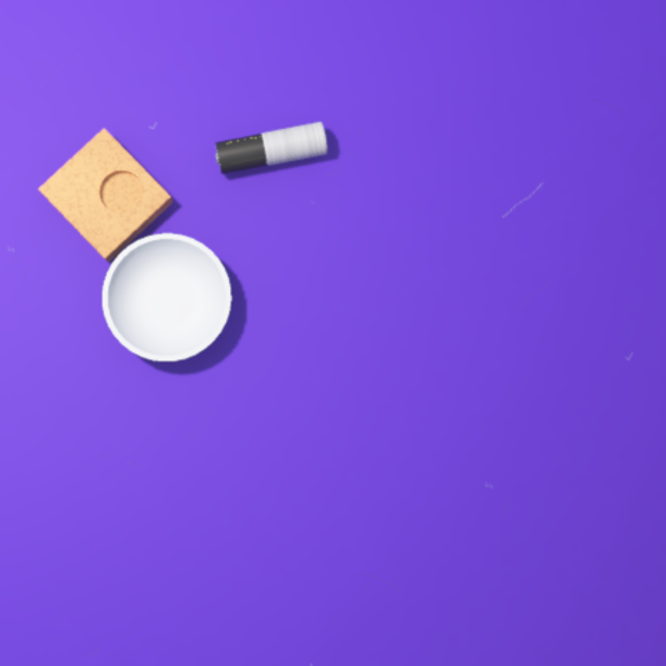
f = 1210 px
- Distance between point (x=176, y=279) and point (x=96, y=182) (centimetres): 8.0
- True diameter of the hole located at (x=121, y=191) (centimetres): 2.8
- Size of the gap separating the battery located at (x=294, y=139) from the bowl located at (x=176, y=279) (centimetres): 5.0
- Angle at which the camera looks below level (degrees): 83
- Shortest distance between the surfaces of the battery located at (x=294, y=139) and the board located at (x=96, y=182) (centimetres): 3.6
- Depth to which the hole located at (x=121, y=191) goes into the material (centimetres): 0.5
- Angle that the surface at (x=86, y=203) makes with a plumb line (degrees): 90
